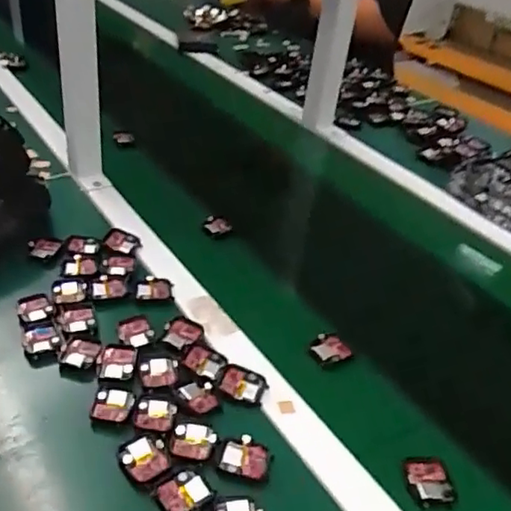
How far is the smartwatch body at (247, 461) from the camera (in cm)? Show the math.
Endpoints: (216, 458), (272, 458)
Physical size ≈ 4.7 cm
Size in the image = 272 − 216 = 56 px
Focal length ≈ 600 px
Depth = focal length × physical size ÷ size in the image = 600 × 4.7 ÷ 56 = 50.4 cm
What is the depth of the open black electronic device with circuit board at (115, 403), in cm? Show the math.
Endpoints: (91, 406), (133, 406)
Physical size ≈ 3.9 cm
Size in the image = 133 − 91 = 42 px
Depth = focal length × physical size ÷ size in the image = 600 × 3.9 ÷ 42 = 55.7 cm
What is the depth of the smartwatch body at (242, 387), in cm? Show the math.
Endpoints: (219, 376), (263, 394)
Physical size ≈ 4.5 cm
Size in the image = √((263 − 219)² + (394 − 376)²) = 48 px
Depth = focal length × physical size ÷ size in the image = 600 × 4.5 ÷ 48 = 56.2 cm
